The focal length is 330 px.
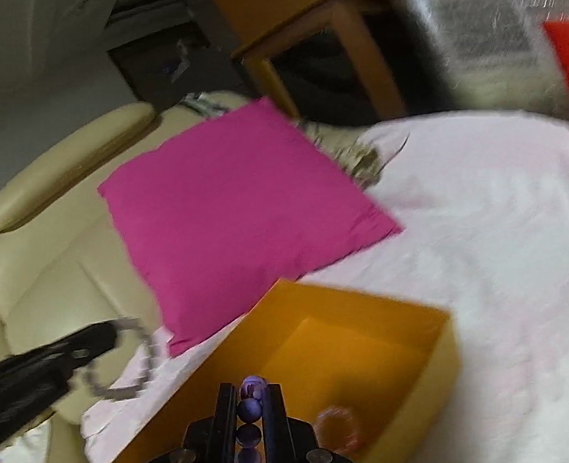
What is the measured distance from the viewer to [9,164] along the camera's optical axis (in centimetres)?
300.4

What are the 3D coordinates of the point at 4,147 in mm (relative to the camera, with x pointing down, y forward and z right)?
(-1311, 2945, -3352)

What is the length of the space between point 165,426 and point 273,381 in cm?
11.9

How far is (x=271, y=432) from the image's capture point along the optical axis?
0.274 feet

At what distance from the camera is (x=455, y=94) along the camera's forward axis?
2.774 feet

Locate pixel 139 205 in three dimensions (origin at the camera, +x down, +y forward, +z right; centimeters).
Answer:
(-5.0, 50.5, -23.3)

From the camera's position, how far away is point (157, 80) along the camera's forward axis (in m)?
4.103

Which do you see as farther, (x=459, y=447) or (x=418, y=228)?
(x=418, y=228)

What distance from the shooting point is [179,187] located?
505mm

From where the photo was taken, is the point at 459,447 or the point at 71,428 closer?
the point at 459,447

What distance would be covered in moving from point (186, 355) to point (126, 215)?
254mm

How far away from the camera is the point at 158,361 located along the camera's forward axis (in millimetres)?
453

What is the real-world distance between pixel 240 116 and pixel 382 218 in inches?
12.37

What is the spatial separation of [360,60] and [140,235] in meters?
0.701

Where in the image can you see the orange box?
(427, 351)

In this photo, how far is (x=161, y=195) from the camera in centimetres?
50.4

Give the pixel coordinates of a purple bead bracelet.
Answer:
(250, 408)

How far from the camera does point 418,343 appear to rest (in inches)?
9.66

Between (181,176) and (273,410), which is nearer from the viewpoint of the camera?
(273,410)
